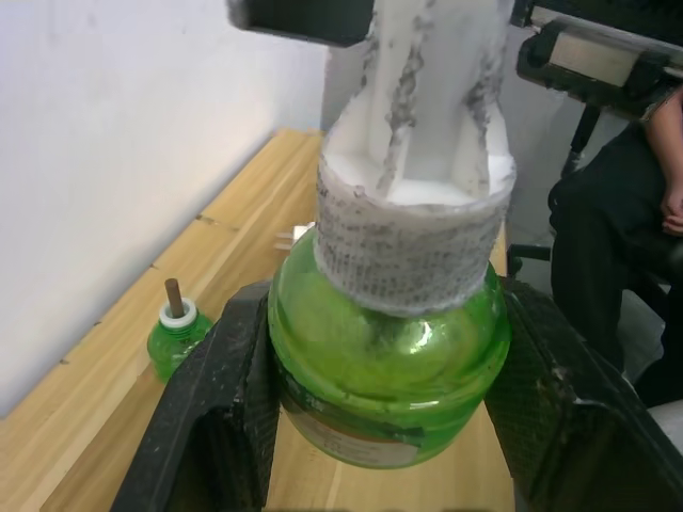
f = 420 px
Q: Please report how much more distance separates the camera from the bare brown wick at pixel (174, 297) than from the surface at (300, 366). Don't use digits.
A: sixteen centimetres
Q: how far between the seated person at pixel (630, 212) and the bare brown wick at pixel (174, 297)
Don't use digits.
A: ninety-four centimetres
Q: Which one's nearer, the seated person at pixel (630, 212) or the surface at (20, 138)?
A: the surface at (20, 138)
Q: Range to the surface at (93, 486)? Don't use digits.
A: twenty-one centimetres
